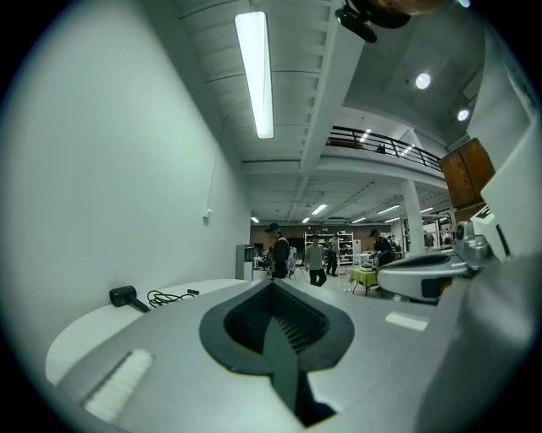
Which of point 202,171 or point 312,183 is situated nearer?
point 202,171

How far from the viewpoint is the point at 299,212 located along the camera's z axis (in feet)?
14.90

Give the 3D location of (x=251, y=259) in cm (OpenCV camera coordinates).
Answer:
(-38.3, 92.8, 258.8)

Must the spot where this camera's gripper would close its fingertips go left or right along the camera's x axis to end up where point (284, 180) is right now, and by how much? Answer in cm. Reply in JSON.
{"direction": "right", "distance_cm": 34.8}

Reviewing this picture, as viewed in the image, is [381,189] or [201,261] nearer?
[201,261]

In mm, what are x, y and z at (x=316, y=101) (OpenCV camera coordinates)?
(502, -1239, 1064)

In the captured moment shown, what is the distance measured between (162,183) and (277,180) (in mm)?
2765

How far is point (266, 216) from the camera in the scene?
4.73m

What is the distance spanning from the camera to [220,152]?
4.703 ft

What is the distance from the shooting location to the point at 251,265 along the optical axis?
2073 mm

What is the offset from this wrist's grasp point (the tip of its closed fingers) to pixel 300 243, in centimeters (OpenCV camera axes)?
(113.5, 100.5, 459.0)

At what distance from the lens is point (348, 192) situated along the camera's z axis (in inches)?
137.06

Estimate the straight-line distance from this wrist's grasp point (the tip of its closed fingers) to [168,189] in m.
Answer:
0.92

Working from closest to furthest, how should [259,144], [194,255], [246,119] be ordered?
[194,255], [246,119], [259,144]

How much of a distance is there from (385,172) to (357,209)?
8.299ft

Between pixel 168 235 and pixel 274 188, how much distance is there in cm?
314.6

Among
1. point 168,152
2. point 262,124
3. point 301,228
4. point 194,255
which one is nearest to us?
point 168,152

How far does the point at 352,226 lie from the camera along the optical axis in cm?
476.8

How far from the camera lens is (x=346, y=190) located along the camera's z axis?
3394 mm

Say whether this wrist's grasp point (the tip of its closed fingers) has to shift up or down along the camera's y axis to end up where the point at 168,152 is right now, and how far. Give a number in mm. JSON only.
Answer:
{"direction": "up", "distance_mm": 463}

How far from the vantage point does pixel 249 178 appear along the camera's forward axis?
3.05 m

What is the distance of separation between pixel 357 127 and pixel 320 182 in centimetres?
176.5

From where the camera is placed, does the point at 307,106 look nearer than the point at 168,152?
No

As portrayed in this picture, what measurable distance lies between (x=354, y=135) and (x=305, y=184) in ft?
5.73

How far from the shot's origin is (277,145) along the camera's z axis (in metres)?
1.93

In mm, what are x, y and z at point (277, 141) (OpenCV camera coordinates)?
(115, -1176, 1853)

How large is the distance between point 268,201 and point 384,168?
10.448 feet
